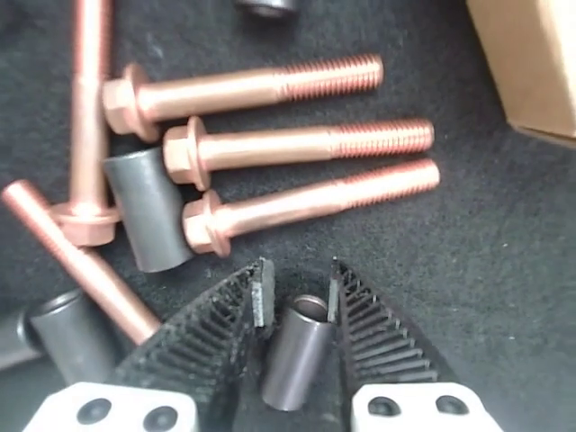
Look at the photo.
the cardboard box at x=531, y=64 observed depth (m): 0.101
d(the black counter at x=467, y=271, the dark sleeve at x=293, y=356) (m): 0.065
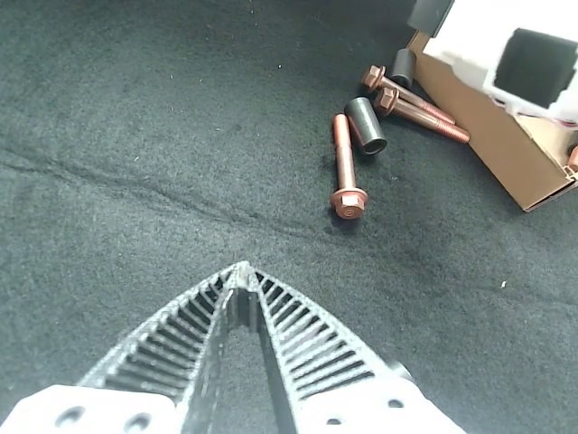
pixel x=340, y=75 observed depth (m): 0.288
d(the bolt at x=345, y=166, pixel x=358, y=169) (m): 0.019
